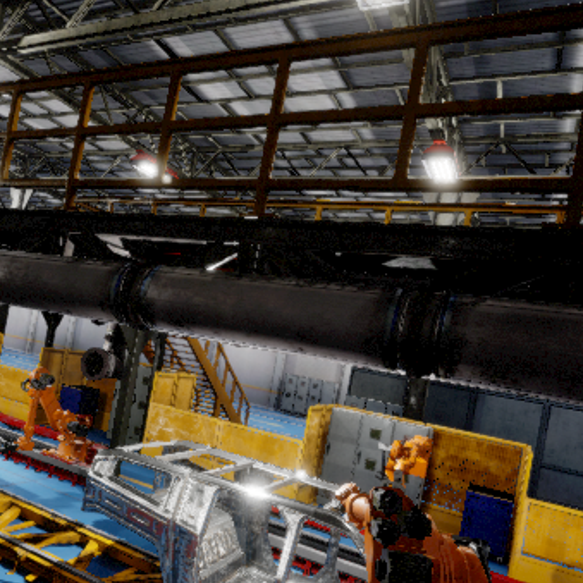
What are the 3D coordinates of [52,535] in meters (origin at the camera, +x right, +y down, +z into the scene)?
(-3.33, 3.41, 6.96)

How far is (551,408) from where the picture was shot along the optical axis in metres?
18.0

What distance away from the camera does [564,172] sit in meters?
16.2

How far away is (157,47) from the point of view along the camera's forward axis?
1180 cm

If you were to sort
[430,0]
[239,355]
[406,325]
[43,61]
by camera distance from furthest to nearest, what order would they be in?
[239,355]
[43,61]
[430,0]
[406,325]

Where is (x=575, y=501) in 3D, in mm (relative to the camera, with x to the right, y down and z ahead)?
(8085, 6243, 17360)

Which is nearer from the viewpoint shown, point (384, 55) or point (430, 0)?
point (430, 0)

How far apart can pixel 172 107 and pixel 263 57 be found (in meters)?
0.86

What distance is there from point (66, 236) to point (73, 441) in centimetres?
675

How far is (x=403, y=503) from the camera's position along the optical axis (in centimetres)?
308

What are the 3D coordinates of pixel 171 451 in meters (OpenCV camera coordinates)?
(-1.70, 2.24, 7.34)

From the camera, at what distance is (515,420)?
18.3m

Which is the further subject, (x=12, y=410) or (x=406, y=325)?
(x=12, y=410)

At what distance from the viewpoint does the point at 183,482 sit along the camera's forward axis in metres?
5.46

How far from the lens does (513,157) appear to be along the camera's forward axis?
51.1 feet

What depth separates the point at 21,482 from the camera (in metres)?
9.36

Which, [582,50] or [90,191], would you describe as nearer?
[582,50]

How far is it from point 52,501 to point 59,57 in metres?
10.0

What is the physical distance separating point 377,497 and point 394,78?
1079 centimetres

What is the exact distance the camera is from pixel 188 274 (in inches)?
150

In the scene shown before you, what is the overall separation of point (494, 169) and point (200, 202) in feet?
33.6

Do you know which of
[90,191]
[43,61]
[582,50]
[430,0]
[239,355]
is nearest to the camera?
[430,0]

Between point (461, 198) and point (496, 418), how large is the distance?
307 inches
